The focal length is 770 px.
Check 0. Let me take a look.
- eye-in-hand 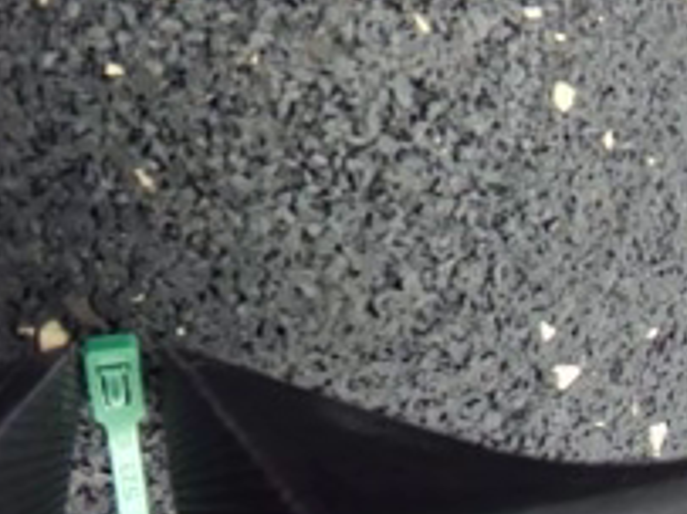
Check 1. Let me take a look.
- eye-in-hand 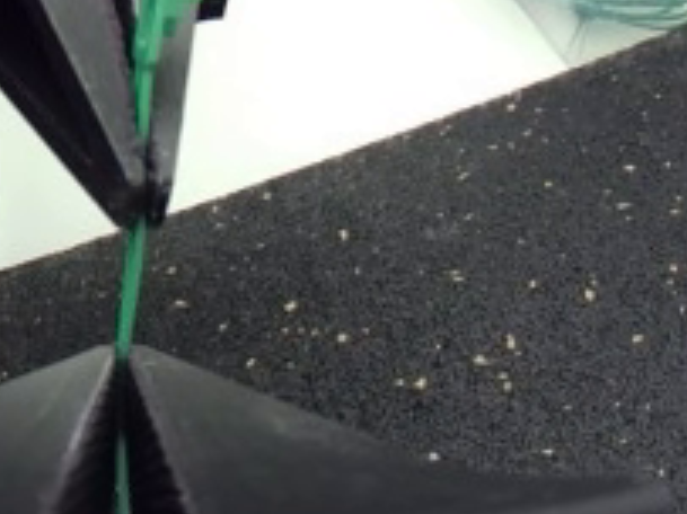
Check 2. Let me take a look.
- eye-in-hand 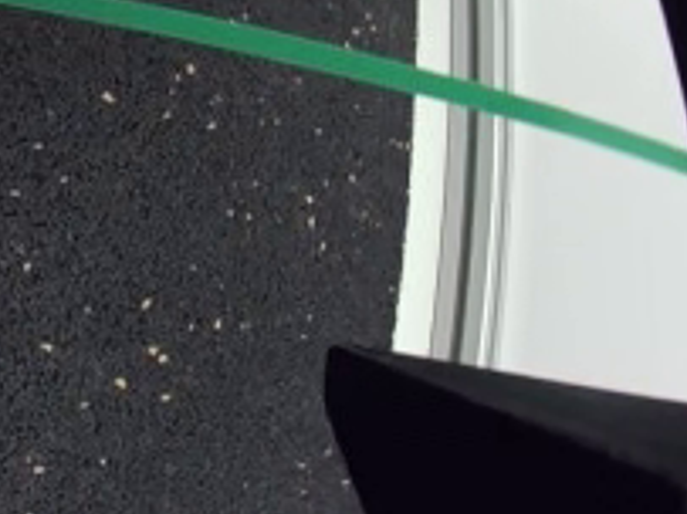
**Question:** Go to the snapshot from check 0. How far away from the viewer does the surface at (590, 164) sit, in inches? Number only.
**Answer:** 5.3

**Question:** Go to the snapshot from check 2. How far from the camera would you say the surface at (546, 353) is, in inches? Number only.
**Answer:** 21.1

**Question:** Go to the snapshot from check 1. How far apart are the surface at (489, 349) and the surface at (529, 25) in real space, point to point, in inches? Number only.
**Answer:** 10.8

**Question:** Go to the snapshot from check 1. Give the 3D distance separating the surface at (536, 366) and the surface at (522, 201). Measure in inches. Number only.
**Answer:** 4.1

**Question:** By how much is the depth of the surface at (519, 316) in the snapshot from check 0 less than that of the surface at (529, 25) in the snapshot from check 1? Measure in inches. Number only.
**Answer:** 16.2

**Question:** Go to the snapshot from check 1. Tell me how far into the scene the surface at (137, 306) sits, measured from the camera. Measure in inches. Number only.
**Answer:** 17.0

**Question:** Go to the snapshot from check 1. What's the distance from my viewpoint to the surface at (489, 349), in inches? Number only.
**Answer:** 15.1

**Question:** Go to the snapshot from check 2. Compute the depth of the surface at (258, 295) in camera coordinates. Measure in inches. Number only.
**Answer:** 13.7

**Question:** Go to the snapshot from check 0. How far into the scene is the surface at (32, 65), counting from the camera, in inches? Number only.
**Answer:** 4.0

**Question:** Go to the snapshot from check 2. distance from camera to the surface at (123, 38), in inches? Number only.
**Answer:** 10.8

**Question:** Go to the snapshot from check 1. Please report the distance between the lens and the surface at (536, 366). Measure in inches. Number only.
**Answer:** 14.7

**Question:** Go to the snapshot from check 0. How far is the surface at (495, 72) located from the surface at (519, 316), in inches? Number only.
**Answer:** 1.6

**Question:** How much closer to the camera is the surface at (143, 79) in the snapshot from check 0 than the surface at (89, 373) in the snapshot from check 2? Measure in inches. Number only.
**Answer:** 6.2

